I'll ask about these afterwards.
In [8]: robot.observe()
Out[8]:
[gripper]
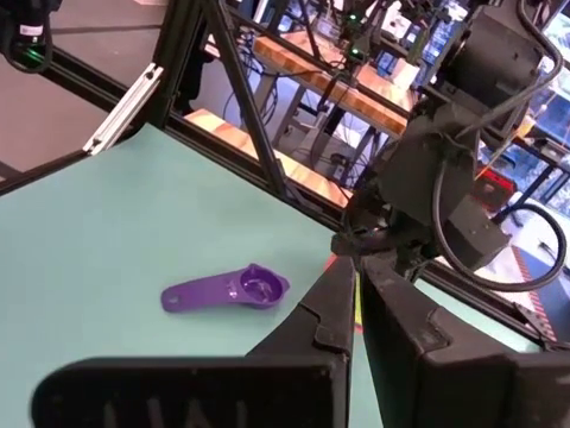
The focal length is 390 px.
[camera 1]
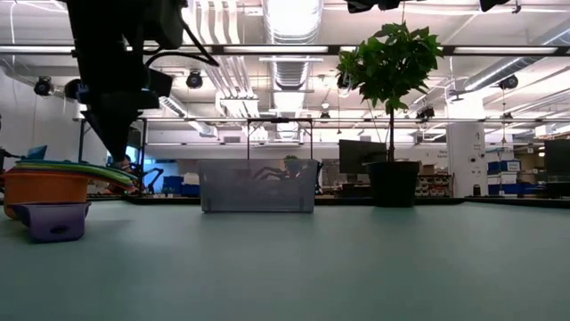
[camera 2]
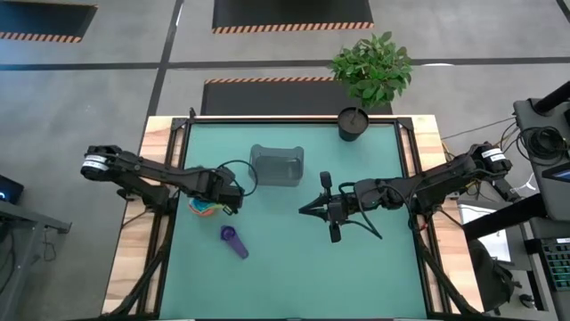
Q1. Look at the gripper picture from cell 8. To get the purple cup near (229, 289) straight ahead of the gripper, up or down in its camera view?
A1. Down

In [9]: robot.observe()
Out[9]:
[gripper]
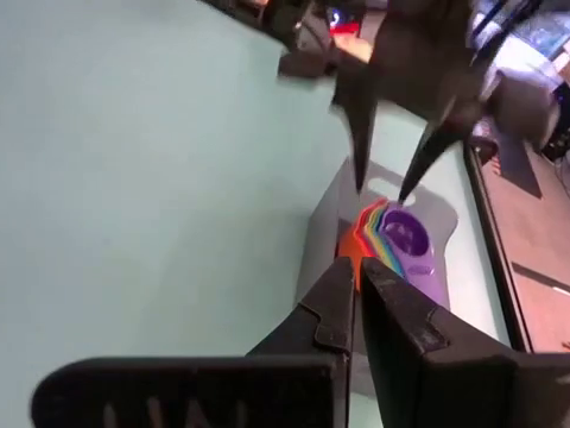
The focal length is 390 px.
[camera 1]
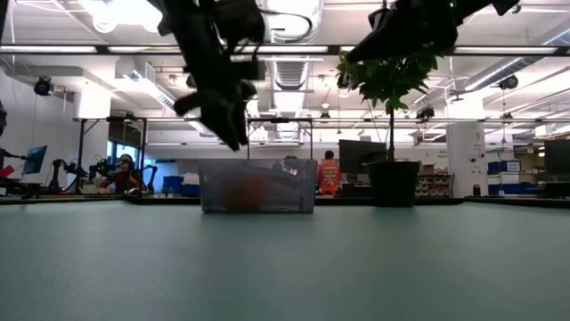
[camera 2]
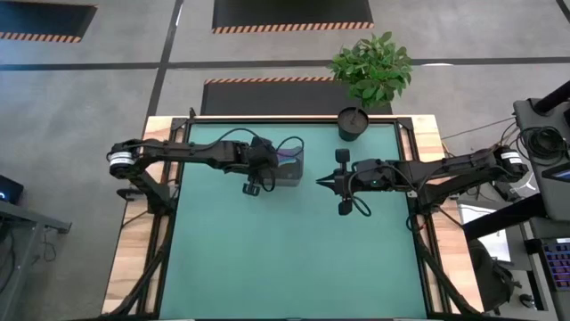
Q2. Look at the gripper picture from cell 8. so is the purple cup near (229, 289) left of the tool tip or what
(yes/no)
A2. Yes

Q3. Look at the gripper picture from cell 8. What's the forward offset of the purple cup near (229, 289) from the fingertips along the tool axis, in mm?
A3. Approximately 250 mm

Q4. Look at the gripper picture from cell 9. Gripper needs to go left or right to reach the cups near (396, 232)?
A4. Right

